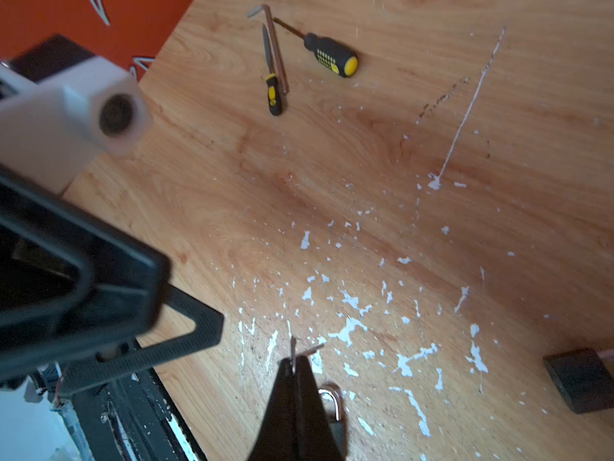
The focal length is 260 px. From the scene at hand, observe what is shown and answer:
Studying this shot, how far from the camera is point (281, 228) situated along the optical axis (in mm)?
303

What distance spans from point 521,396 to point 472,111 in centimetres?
23.3

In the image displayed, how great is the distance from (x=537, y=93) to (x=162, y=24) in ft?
2.139

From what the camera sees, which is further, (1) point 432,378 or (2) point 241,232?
(2) point 241,232

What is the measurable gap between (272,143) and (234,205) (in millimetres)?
91

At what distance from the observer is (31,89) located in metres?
0.098

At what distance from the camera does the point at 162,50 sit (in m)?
0.490

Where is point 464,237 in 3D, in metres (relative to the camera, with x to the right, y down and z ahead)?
(0.140, 0.005, 0.238)

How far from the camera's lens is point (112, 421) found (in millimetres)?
315

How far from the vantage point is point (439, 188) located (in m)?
0.255

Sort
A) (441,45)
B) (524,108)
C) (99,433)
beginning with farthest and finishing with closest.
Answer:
(99,433) → (441,45) → (524,108)

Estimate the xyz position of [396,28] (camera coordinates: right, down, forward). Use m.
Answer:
(0.109, -0.233, 0.316)

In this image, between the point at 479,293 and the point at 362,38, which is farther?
the point at 362,38

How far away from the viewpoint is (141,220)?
390 mm

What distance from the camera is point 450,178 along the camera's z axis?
25.4 centimetres

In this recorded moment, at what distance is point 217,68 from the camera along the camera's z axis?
417 millimetres

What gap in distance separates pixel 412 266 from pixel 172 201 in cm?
33.5

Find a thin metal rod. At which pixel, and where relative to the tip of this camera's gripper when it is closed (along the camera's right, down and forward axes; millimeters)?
(276, 48), offset (-41, -302, 279)
